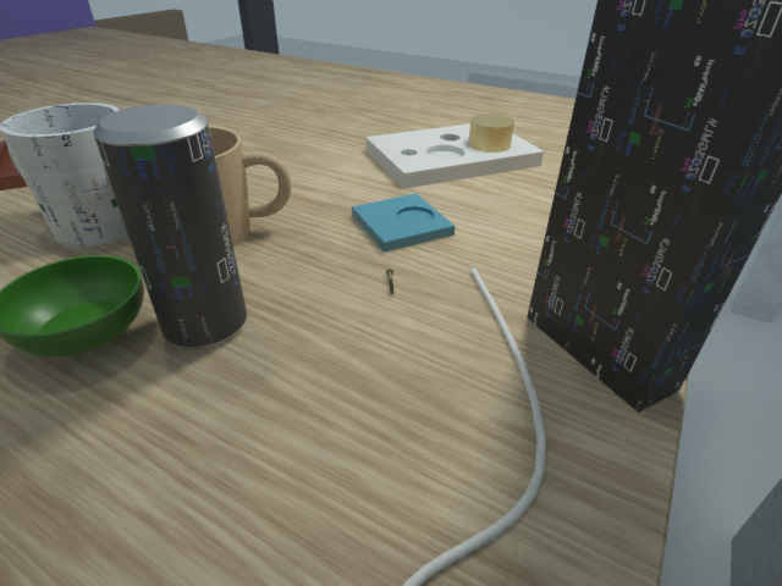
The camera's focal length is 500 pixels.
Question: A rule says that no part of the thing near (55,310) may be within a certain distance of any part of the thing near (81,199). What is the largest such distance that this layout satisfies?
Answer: 7.4 centimetres.

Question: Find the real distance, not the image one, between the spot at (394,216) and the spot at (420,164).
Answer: 10.3 centimetres.

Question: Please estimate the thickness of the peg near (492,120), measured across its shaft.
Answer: 4.6 centimetres.

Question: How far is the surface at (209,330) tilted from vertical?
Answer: 0 deg.

